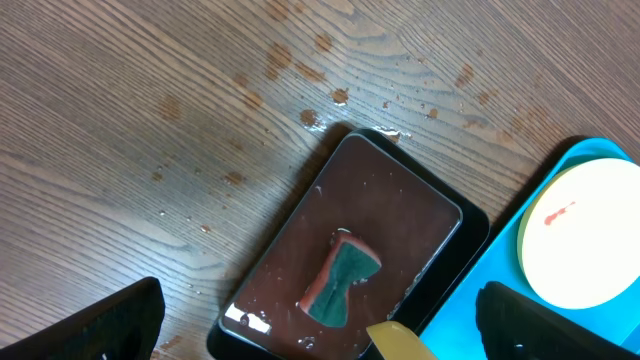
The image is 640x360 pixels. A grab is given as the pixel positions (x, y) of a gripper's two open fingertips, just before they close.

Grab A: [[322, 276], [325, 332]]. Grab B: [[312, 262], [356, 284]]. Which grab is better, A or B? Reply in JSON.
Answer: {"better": "B", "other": "finger_hits_object"}

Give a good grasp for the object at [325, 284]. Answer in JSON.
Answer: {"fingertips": [[311, 264], [358, 284]]}

